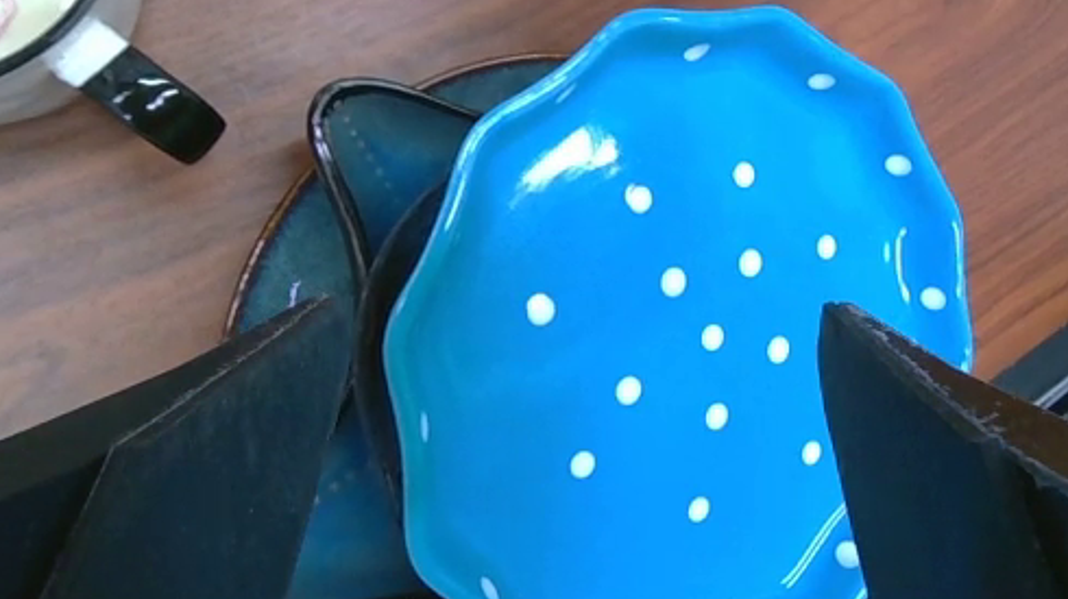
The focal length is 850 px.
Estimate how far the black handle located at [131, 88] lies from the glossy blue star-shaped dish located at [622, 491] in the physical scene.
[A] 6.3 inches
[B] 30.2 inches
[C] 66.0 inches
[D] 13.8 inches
A

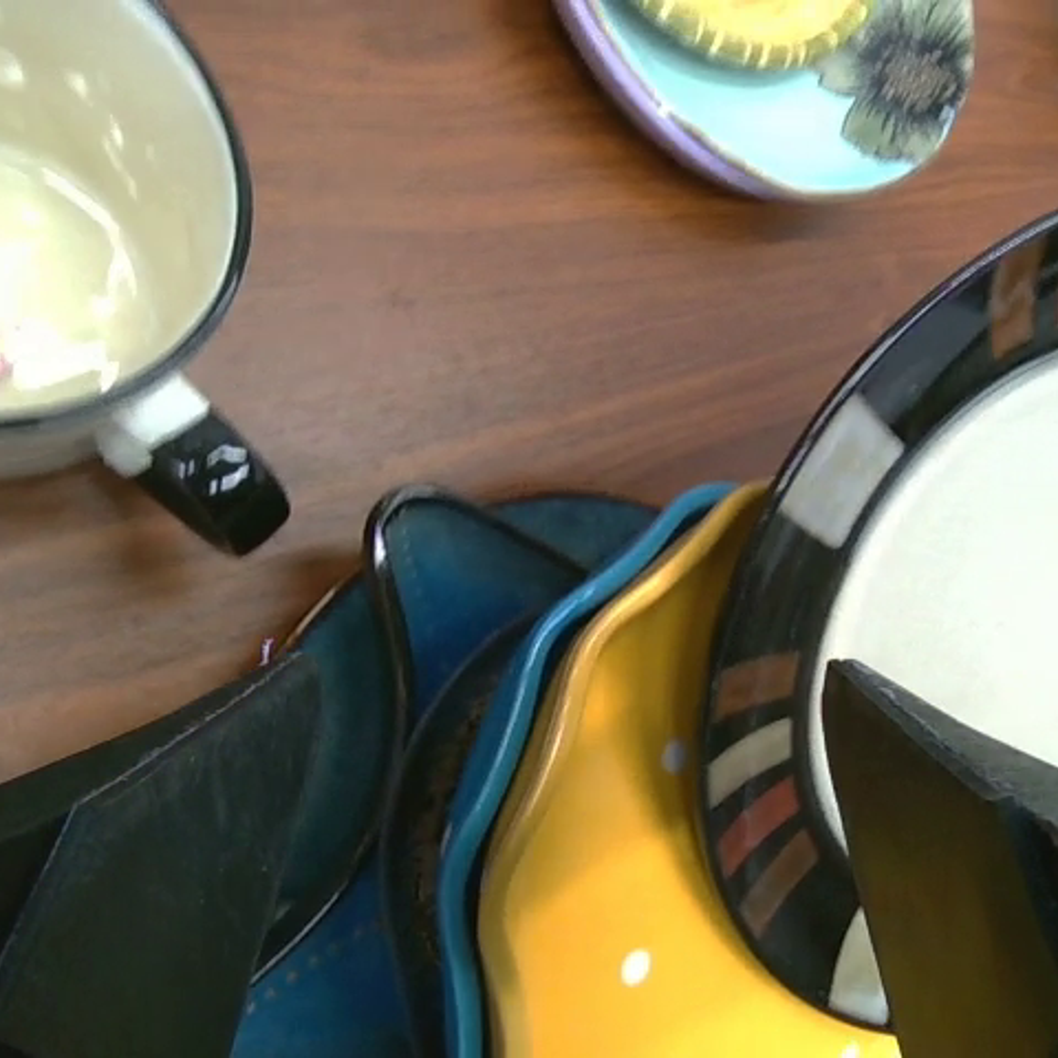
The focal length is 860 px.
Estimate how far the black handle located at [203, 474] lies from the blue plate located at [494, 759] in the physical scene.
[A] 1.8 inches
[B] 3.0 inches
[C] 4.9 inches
B

